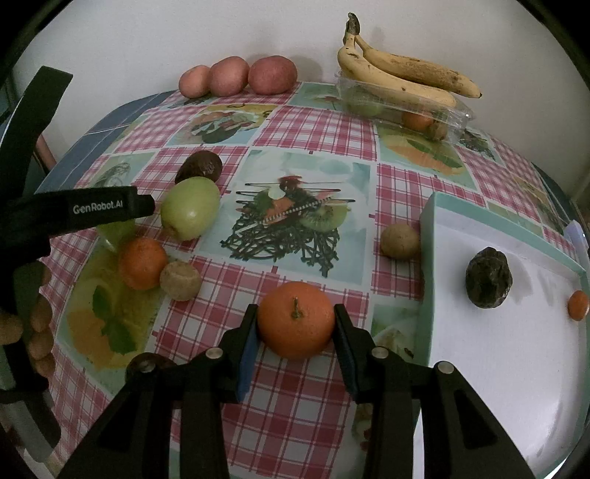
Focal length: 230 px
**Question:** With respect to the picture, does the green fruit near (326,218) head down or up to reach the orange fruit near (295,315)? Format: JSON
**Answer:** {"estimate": "down"}

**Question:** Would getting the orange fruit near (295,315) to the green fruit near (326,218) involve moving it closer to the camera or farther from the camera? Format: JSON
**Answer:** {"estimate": "farther"}

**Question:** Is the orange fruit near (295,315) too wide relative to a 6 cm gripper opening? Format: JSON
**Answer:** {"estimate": false}

